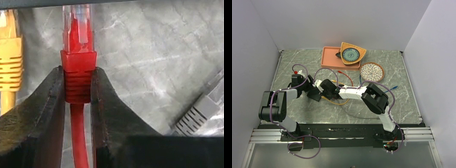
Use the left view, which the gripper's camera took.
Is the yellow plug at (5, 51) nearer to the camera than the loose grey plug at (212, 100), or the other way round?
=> The yellow plug
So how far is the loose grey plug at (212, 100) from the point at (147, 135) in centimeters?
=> 13.0 centimeters
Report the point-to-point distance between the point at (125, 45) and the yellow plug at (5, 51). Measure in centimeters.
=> 5.5 centimeters
